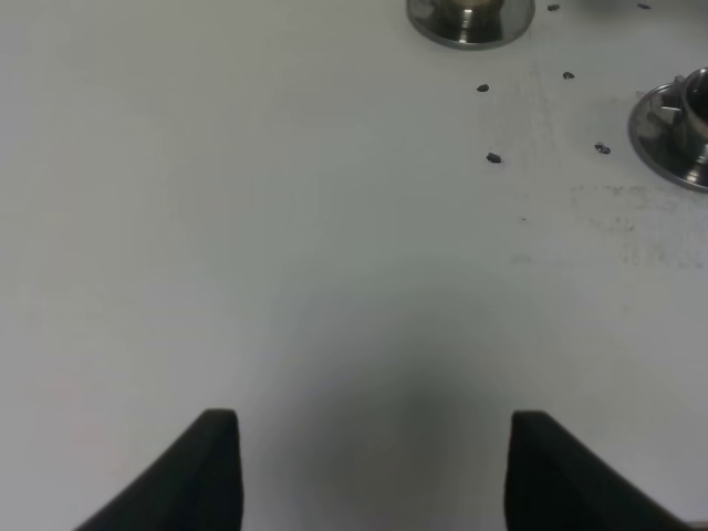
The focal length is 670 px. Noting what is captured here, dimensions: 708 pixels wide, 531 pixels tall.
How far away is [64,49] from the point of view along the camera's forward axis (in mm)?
452

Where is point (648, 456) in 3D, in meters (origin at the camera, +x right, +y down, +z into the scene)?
(0.138, 0.089, 0.324)

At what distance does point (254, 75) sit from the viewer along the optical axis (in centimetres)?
44.7

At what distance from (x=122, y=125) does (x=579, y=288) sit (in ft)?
0.951

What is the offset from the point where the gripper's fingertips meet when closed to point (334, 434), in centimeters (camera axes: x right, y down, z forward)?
(-1.6, 4.9, 19.9)

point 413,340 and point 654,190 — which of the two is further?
point 654,190

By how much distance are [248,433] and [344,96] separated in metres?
0.230

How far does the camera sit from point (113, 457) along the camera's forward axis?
1.028ft

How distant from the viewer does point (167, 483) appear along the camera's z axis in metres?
0.093

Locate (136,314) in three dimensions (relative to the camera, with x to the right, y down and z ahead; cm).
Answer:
(-11.6, 2.3, 35.1)

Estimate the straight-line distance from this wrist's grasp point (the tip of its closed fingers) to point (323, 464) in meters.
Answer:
0.202

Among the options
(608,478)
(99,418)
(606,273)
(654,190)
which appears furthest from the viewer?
(654,190)

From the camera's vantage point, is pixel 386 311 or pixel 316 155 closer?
pixel 386 311

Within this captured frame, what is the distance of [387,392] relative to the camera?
0.335 meters

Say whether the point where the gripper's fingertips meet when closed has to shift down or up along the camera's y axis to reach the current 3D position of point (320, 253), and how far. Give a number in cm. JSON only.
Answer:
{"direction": "up", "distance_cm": 3.9}

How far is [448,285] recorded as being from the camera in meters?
0.369

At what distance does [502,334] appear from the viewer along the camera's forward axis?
355mm

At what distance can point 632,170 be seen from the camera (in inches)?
16.46

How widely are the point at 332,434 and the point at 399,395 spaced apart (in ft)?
0.127

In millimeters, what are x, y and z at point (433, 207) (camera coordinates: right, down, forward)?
(43, -37, 397)

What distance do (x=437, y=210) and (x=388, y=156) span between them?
0.162 feet

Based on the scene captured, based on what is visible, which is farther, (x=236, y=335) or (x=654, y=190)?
(x=654, y=190)

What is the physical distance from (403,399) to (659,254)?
0.174 meters

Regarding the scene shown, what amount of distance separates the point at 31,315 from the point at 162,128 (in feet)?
0.457

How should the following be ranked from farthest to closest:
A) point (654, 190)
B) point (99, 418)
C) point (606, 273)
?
point (654, 190) > point (606, 273) > point (99, 418)

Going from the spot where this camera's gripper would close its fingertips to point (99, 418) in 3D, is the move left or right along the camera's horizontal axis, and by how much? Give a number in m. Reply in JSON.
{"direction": "left", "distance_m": 0.128}

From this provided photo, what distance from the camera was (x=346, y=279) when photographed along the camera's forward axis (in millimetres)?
368
